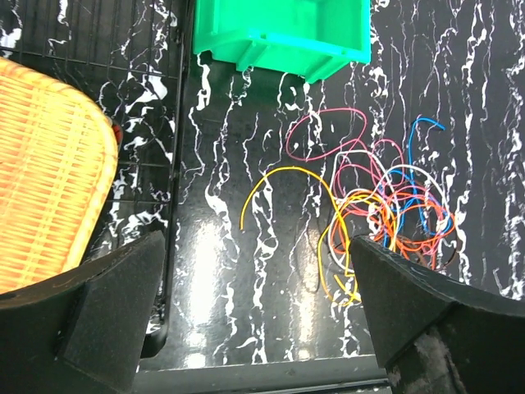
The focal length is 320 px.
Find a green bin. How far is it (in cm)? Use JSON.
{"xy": [294, 29], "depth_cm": 39.4}
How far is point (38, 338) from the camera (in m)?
0.063
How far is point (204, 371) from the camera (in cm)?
33.9
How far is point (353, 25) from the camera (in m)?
0.352
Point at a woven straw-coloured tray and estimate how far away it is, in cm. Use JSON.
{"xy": [57, 137], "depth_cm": 24.8}
